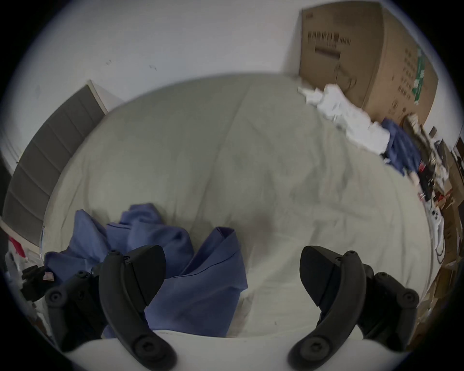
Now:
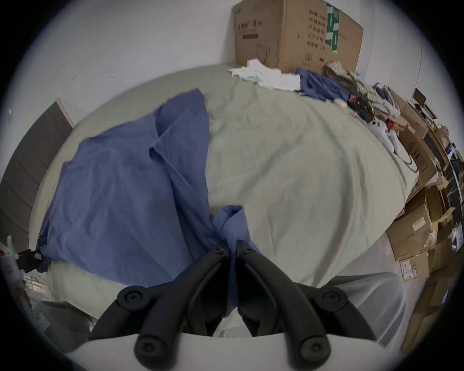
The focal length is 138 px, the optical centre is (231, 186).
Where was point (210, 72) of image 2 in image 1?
[274, 86]
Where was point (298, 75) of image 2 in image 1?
[388, 133]
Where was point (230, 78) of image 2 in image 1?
[306, 108]
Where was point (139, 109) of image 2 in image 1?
[182, 133]
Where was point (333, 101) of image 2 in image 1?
[409, 175]
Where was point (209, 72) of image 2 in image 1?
[274, 86]
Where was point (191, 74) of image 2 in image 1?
[251, 84]
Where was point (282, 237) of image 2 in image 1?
out of view
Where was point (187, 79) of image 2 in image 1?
[247, 92]
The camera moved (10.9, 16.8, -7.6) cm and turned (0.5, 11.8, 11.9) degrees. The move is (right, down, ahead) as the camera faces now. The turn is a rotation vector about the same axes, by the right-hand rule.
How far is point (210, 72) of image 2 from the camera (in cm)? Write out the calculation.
Same point in image 1: (274, 86)
Lens distortion: too large to triangulate
Depth by eye ≈ 56.1 cm
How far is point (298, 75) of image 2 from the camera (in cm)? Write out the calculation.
Same point in image 1: (388, 133)
Lens distortion: too large to triangulate
Depth by eye ≈ 35.1 cm
